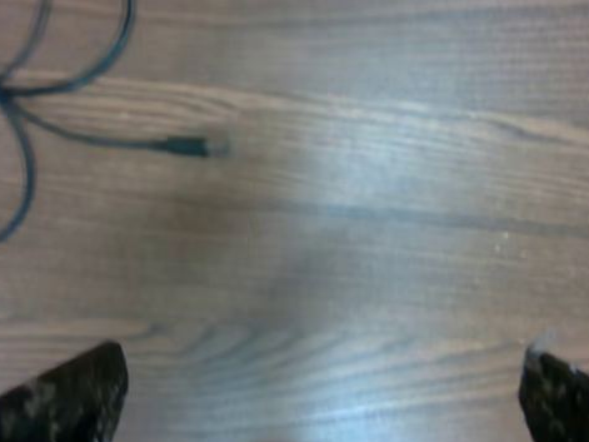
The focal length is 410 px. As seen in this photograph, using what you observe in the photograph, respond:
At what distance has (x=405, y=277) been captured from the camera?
0.923 feet

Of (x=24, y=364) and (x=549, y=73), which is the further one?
(x=24, y=364)

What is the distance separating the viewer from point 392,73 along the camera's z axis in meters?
0.268

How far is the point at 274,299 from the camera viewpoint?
0.931ft

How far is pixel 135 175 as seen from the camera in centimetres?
27.7

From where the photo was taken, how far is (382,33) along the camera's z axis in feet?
0.872

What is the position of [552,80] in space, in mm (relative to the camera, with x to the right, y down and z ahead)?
(179, -98, 267)

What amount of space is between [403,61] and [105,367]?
252 millimetres

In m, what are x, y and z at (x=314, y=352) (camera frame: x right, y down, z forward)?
(0.015, 0.093, 0.287)

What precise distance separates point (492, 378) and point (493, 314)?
49 millimetres

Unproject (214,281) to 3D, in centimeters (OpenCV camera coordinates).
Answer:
(-5.4, 4.1, 28.3)

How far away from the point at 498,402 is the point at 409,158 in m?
0.194

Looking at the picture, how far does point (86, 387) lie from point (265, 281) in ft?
0.659

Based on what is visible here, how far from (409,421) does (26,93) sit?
1.127 ft

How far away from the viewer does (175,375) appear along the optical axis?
0.290 meters

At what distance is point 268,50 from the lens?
0.268m

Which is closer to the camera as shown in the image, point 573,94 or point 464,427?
point 573,94

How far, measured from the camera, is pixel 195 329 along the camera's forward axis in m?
0.286

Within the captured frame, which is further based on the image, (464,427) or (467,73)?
(464,427)

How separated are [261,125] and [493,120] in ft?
0.521

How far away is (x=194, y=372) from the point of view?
28.9 centimetres
